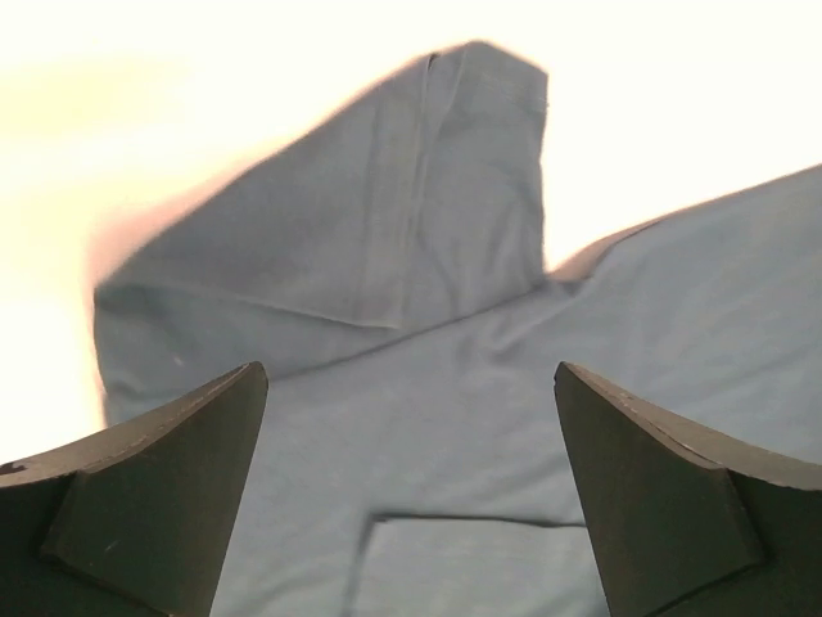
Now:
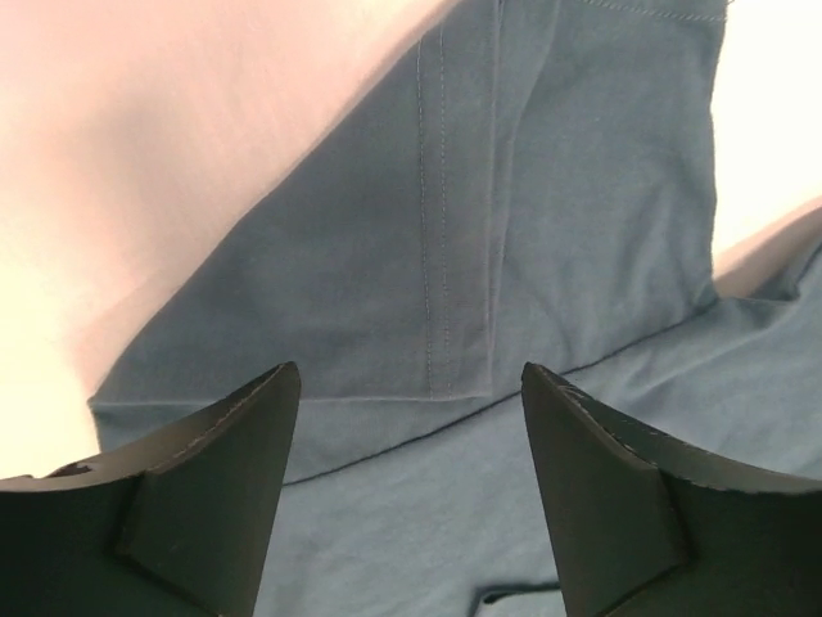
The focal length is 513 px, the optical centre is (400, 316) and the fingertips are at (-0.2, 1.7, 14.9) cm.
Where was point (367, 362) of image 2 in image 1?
[315, 288]
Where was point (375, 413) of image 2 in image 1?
[314, 329]
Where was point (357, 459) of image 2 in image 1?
[295, 371]
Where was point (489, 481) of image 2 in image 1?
[392, 407]
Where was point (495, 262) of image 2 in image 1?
[410, 232]
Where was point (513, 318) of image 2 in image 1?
[418, 275]
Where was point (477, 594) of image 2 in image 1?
[370, 517]
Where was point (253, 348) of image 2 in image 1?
[236, 263]
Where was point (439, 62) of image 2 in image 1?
[391, 95]
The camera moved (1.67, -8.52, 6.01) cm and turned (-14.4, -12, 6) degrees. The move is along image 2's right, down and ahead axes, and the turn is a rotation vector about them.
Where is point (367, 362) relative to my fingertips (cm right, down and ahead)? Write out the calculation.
Match in image 1: (315, 288)
Lens distortion: small
With the camera's turn undone = (315, 288) rotated by (14.4, 12, -6) degrees = (413, 159)
Parallax in y = 159 − 362 = -203 px
Pixels from centre = 159 − 316 = -157 px
Depth = (focal length × move down − pixels from centre × move ahead) ÷ parallax = (513 × (-8.52) − (-157) × 6.01) ÷ (-203) = (-4370.76 − (-943.57)) ÷ (-203) = -3427.19 ÷ (-203) = 16.9 cm
Right of the camera = (x − centre x) × depth ÷ focal length = (367 − 400) × 16.9 ÷ 513 = -1.1 cm
Down from the camera = (y − centre y) × depth ÷ focal length = (362 − 316) × 16.9 ÷ 513 = 1.5 cm
From the fingertips = (right, down, depth) − fingertips = (-1.1, 1.5, 16.9) − (-0.2, 1.7, 14.9) = (-0.9, -0.2, 2.0) cm
Would the fingertips close on that exact spot? maybe
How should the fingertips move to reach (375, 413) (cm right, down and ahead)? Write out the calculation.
Match in image 1: (314, 329)
Lens distortion: small
With the camera's turn undone = (314, 329) rotated by (14.4, 12, -6) degrees = (417, 202)
Parallax in y = 202 − 413 = -211 px
Pixels from centre = 202 − 316 = -114 px
Depth = (focal length × move down − pixels from centre × move ahead) ÷ parallax = (513 × (-8.52) − (-114) × 6.01) ÷ (-211) = (-4370.76 − (-685.14)) ÷ (-211) = -3685.62 ÷ (-211) = 17.5 cm
Right of the camera = (x − centre x) × depth ÷ focal length = (375 − 400) × 17.5 ÷ 513 = -0.9 cm
Down from the camera = (y − centre y) × depth ÷ focal length = (413 − 316) × 17.5 ÷ 513 = 3.3 cm
From the fingertips = (right, down, depth) − fingertips = (-0.9, 3.3, 17.5) − (-0.2, 1.7, 14.9) = (-0.7, 1.6, 2.6) cm
Would the fingertips close on that exact spot? no
